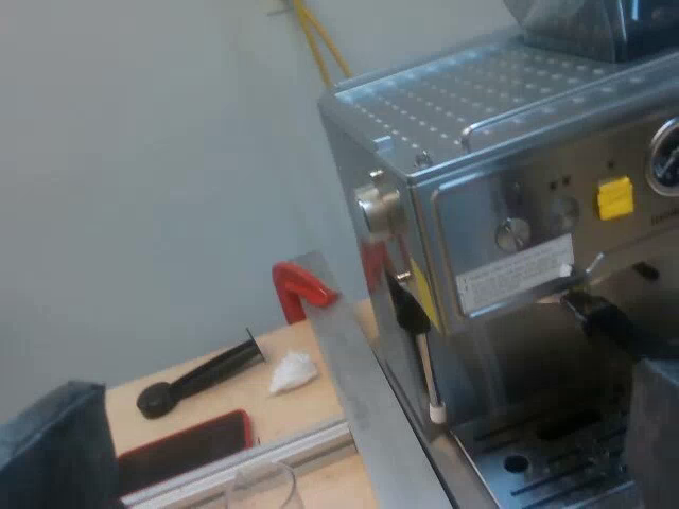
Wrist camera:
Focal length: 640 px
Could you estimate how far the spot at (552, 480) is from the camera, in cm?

46.9 centimetres

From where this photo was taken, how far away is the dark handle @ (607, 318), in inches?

15.1 inches

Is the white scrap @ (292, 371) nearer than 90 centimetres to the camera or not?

yes

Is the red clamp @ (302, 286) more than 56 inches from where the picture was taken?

no

